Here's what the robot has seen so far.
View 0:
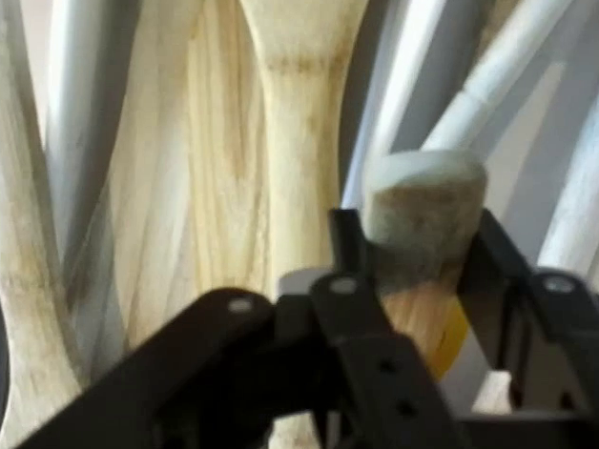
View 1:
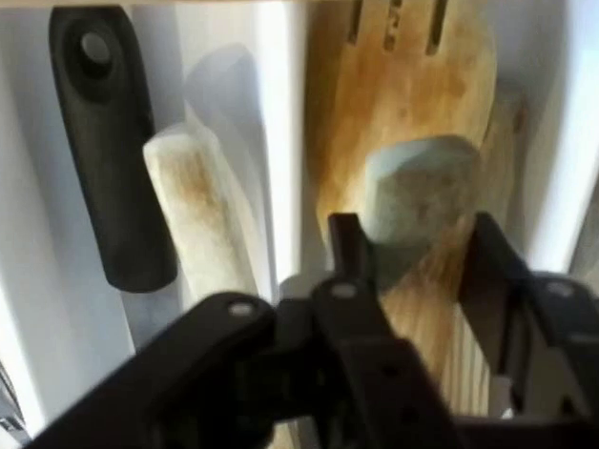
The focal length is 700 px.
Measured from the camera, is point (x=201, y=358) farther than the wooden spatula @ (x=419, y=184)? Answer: no
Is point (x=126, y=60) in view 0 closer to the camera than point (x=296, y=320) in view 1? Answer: no
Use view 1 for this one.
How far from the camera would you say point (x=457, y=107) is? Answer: 19.9 centimetres
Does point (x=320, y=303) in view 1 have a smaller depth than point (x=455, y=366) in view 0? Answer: yes
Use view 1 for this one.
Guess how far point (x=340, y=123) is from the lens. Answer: 21.2 centimetres
